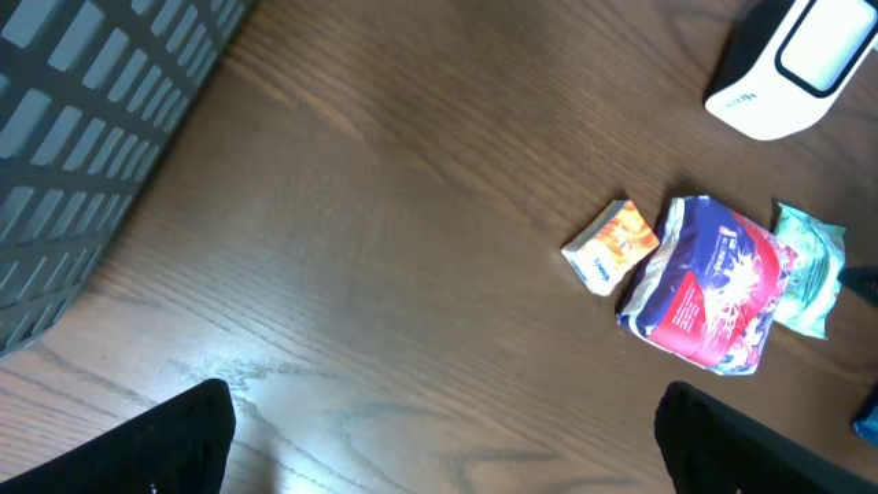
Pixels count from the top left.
[request] Tell the distance of the fingers tips to the orange snack packet.
[reply] ~328 mm.
